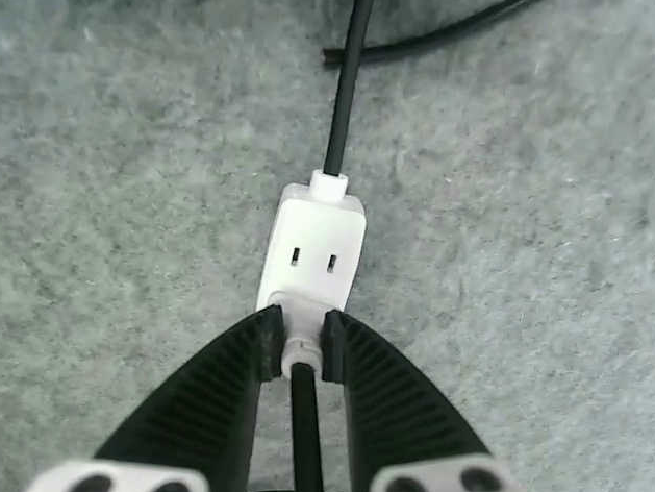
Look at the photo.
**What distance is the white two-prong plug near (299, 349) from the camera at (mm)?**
120 mm

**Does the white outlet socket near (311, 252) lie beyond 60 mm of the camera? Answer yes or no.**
yes

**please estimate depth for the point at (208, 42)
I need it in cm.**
13.5 cm

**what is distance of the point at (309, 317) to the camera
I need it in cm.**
13.8 cm

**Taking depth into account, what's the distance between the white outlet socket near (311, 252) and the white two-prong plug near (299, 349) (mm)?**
34 mm

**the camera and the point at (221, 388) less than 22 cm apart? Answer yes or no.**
yes

